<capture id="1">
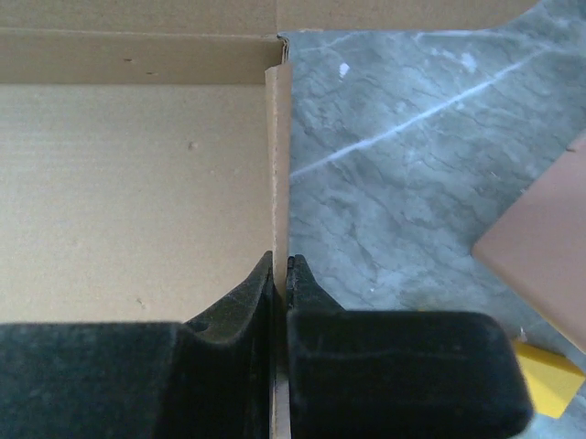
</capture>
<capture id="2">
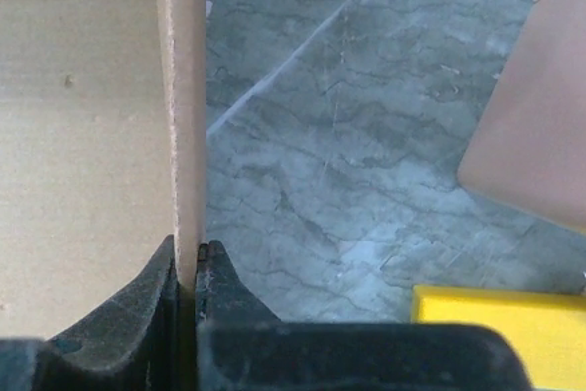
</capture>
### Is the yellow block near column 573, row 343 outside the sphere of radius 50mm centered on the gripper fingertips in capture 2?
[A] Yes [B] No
A

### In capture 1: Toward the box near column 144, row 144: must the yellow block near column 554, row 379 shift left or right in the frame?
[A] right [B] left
B

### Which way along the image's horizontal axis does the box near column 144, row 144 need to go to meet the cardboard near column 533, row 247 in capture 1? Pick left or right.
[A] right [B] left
A

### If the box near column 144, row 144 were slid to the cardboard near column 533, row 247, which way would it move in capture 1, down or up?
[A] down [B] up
A

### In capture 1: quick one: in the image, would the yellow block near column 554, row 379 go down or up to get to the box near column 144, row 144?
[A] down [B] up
B

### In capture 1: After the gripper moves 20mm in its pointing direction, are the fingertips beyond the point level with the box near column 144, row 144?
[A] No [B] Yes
A

